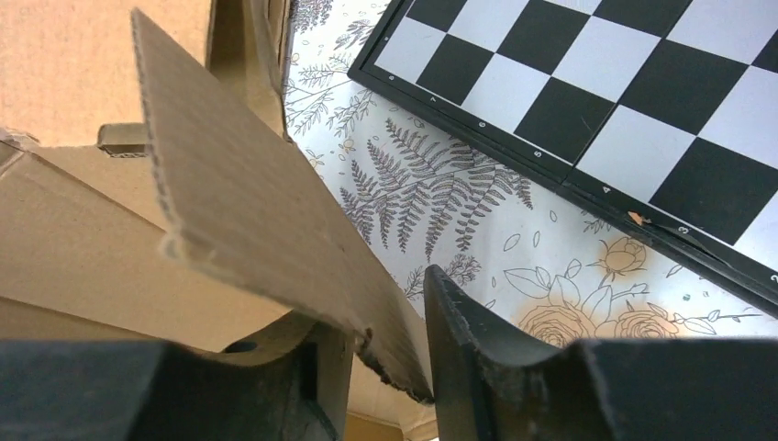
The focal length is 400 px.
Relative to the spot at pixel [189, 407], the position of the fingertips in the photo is higher.
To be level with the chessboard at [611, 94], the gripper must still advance 3.6 inches.
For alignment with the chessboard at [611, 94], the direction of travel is right.
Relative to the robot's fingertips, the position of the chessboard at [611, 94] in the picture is higher.
